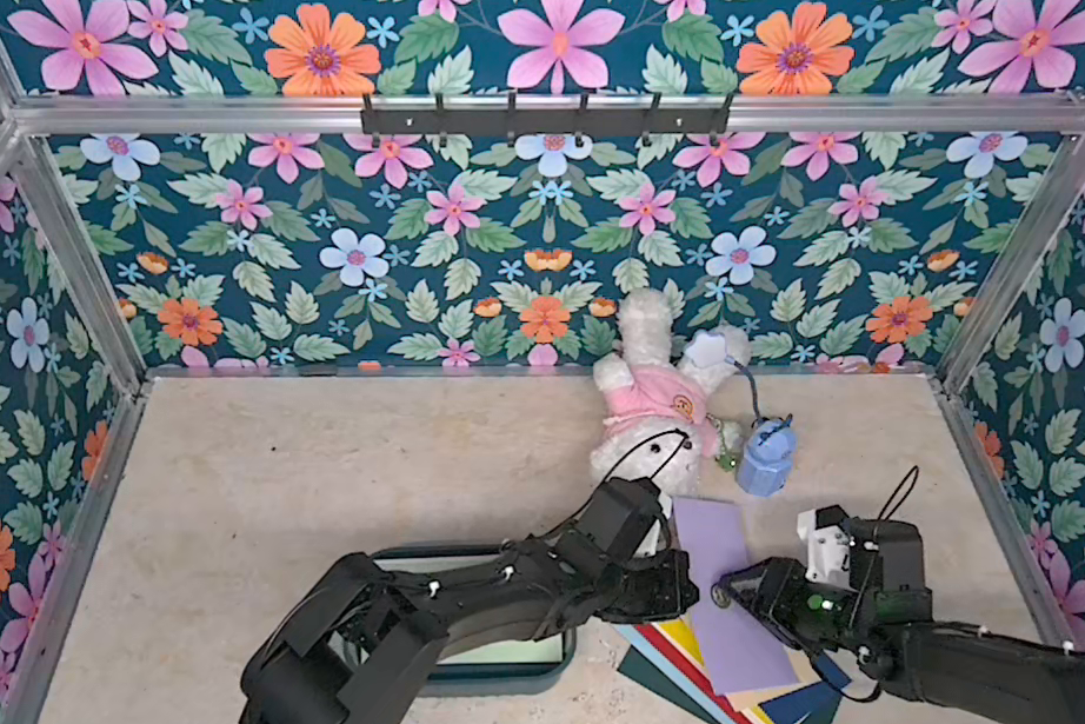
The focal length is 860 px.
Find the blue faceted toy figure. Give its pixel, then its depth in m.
(771, 444), 1.030 m
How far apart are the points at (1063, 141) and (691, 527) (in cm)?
60.9
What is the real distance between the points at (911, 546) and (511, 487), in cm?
48.8
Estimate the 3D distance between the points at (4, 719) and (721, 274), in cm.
101.8
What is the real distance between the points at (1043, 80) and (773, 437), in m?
0.476
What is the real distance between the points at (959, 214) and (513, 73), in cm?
58.7
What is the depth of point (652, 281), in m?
1.149
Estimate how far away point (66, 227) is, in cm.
104.3
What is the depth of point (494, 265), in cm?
113.3
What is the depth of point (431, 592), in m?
0.593
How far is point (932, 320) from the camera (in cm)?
120.4
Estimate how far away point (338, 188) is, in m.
1.036
